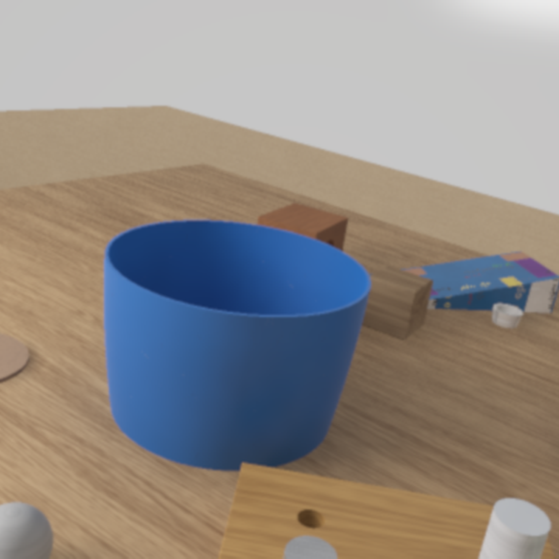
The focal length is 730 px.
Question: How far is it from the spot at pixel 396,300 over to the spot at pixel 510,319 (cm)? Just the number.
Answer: 15

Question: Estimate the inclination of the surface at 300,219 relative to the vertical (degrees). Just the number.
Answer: 89

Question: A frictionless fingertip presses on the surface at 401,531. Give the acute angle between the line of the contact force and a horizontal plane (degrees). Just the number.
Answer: 90

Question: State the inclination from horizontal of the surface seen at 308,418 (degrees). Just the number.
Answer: 83

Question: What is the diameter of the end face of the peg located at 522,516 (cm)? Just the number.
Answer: 3

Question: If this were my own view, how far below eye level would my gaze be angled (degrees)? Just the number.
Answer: 21

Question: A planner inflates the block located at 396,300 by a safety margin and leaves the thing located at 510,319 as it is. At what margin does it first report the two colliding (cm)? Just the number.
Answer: 9

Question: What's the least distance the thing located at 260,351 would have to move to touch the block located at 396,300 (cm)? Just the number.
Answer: 13

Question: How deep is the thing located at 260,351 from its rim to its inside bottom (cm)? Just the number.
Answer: 11

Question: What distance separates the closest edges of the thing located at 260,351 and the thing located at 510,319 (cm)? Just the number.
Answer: 28

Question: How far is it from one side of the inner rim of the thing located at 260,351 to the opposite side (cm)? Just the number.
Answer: 18

